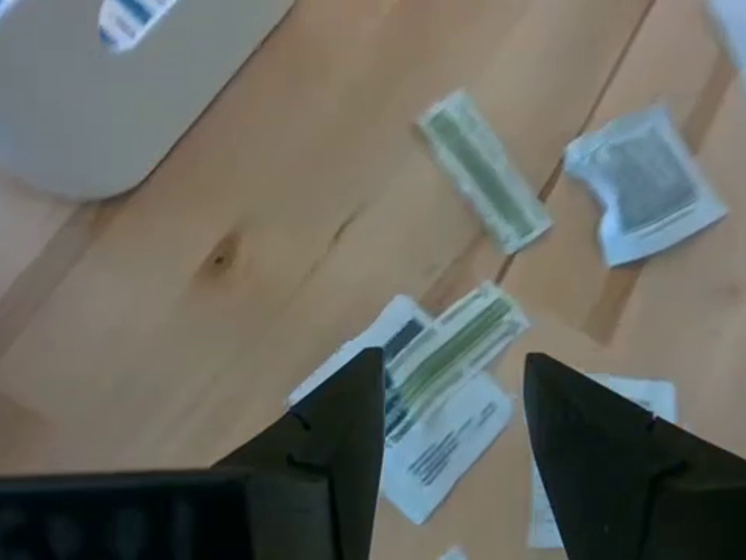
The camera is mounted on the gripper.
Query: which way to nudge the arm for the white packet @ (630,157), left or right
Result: Right, as far as I can tell.
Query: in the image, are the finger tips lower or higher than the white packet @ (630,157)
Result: In the image, the finger tips appear lower than the white packet @ (630,157).
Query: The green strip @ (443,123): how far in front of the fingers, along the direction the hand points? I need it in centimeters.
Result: 9.6 centimeters along the approach axis.
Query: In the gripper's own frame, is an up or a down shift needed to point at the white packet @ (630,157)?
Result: It's up.
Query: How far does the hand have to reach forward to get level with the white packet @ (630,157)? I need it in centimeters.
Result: Still 9.6 centimeters.
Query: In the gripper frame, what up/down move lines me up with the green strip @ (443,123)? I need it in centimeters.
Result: Move 4.8 centimeters up.
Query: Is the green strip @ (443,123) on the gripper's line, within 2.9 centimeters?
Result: No.
